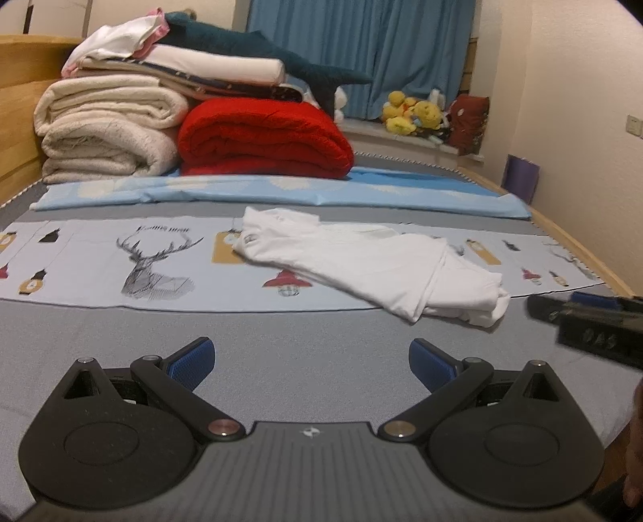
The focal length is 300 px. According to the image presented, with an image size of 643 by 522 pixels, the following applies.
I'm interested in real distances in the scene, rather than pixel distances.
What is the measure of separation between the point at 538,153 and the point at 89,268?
6.694 ft

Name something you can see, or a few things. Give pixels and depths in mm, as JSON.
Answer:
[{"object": "plush shark", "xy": [257, 52], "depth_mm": 878}, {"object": "small white garment", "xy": [370, 263], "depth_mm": 554}, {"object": "light blue sheet", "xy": [281, 192], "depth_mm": 811}, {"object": "red blanket", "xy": [261, 140], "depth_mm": 852}]

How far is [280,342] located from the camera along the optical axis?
0.384m

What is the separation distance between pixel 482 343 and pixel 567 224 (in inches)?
53.26

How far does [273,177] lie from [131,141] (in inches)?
18.48

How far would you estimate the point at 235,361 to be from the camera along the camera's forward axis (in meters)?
0.343

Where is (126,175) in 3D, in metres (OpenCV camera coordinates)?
(-0.588, -0.291, 0.789)

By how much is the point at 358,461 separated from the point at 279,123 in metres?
0.915

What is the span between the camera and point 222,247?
56.0cm

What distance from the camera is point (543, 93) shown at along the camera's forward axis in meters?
1.143

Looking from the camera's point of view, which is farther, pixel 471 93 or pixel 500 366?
pixel 471 93

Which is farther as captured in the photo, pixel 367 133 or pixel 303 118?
pixel 367 133

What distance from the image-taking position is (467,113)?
1.435 meters

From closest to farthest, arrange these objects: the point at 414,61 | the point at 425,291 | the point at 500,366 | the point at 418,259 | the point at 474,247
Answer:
1. the point at 500,366
2. the point at 425,291
3. the point at 418,259
4. the point at 474,247
5. the point at 414,61

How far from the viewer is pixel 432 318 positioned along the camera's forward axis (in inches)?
18.15

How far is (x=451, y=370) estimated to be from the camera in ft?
0.308

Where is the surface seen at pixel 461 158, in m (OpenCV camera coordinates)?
(0.891, -0.656, 1.569)

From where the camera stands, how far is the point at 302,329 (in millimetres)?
411
